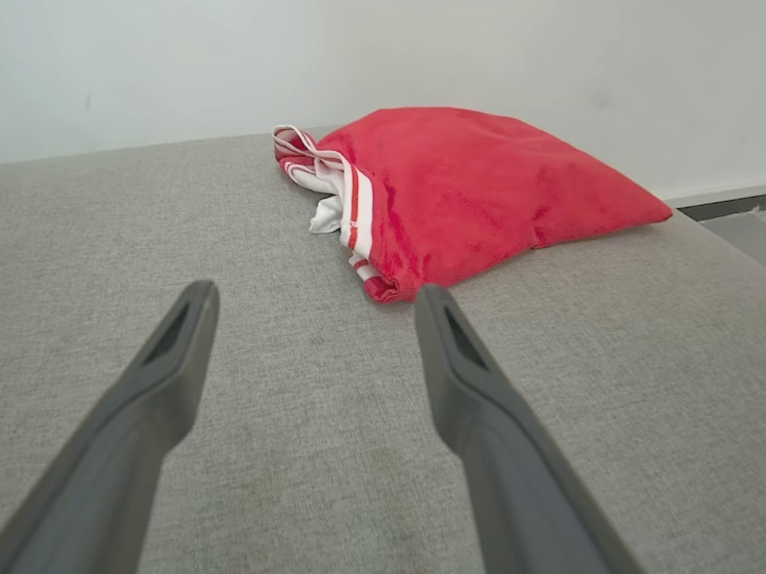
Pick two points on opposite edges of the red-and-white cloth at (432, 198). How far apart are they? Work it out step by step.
Real size ≈ 19.1 cm
Opposite edges: (313, 218), (614, 169)
Size in the image = sqrt((614 - 313)^2 + (218 - 169)^2) = 305 px
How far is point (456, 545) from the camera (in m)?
0.17
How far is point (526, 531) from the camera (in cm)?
6.1
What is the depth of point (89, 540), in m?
0.06
